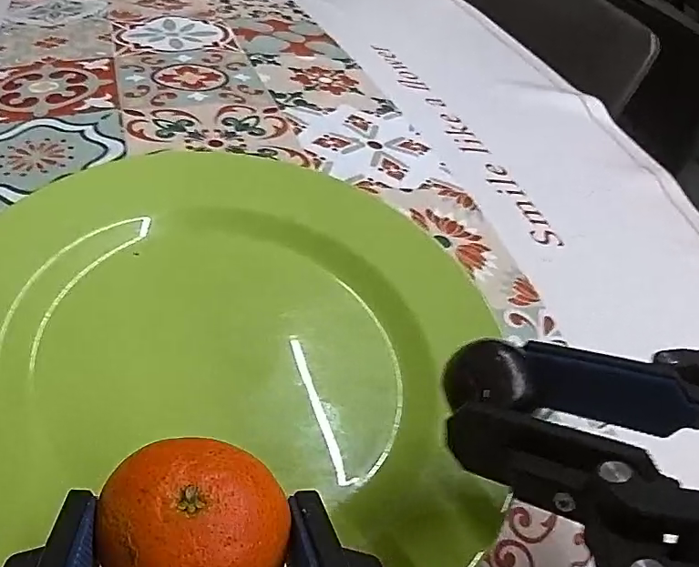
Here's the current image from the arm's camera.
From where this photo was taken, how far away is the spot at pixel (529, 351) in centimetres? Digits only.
15.5
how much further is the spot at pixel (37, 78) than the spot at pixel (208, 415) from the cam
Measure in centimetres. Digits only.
15.1
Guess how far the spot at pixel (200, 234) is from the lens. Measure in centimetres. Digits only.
23.5
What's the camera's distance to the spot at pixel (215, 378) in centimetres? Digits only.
19.1
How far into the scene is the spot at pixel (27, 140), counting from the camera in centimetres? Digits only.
27.5
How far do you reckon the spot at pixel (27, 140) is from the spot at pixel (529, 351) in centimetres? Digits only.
28.0
